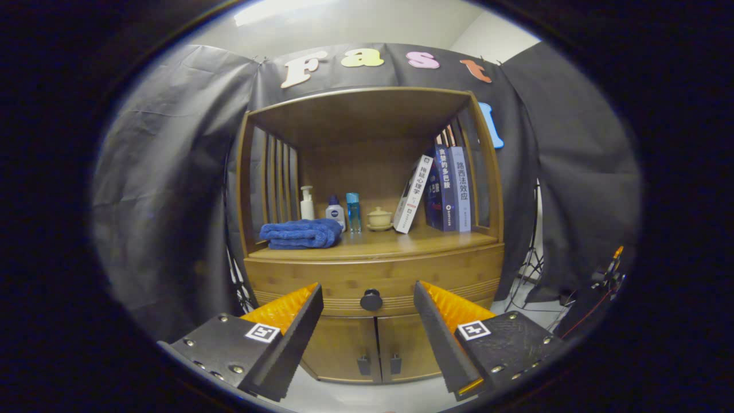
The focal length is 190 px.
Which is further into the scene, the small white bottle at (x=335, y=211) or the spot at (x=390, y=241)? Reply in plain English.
Measured from the camera, the farther of the small white bottle at (x=335, y=211) and the spot at (x=390, y=241) is the small white bottle.

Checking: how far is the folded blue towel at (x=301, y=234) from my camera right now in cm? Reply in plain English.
Along the camera's viewing axis, the folded blue towel at (x=301, y=234) is 37.9 cm out.

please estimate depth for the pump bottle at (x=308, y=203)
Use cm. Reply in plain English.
The distance from the camera to the pump bottle at (x=308, y=203) comes out to 59.9 cm.

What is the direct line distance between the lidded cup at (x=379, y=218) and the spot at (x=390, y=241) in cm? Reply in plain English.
A string stretched from the lidded cup at (x=379, y=218) to the spot at (x=390, y=241) would measure 15.6 cm.

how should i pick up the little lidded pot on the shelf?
Grip it gently around the body and keep it upright so the lid doesn't fall off.

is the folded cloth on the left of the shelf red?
No, the folded cloth is blue.

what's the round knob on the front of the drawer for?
pulling the drawer open

